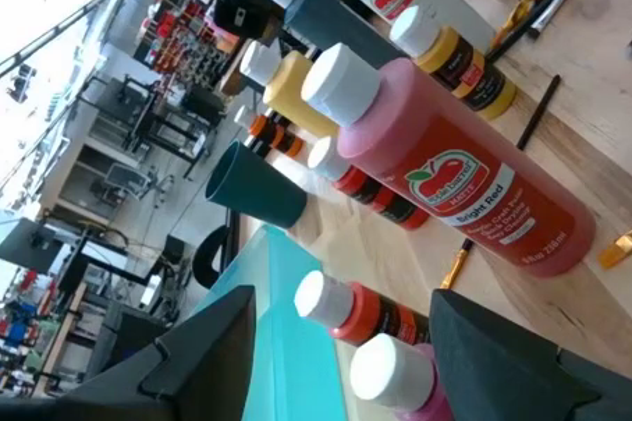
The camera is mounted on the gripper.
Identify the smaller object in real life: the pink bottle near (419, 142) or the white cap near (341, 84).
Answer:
the white cap
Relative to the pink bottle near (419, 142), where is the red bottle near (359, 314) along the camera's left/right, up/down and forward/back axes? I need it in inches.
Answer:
left: 0.7 inches, down: 3.1 inches, forward: 2.4 inches
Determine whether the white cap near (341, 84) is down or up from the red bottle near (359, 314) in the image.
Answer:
up
